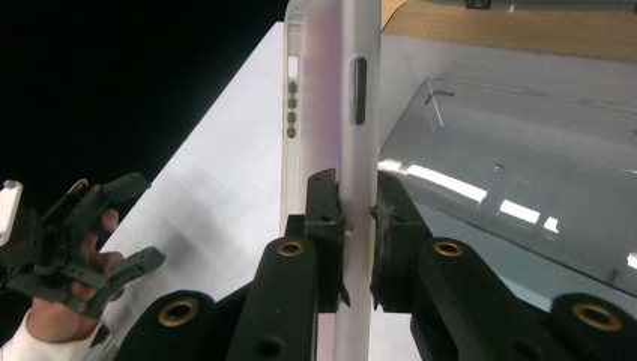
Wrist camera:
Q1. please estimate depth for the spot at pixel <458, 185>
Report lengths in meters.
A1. Looks like 0.291 meters.

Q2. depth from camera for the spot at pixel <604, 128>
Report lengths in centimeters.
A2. Its depth is about 25.9 centimeters.

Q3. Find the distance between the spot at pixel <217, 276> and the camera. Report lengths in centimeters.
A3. Close to 37.0 centimeters.

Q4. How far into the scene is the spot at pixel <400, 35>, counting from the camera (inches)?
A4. It's 16.0 inches away.

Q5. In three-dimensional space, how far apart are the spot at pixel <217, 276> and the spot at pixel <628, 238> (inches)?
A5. Somewhere around 14.4 inches.

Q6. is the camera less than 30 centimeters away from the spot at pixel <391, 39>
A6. No.

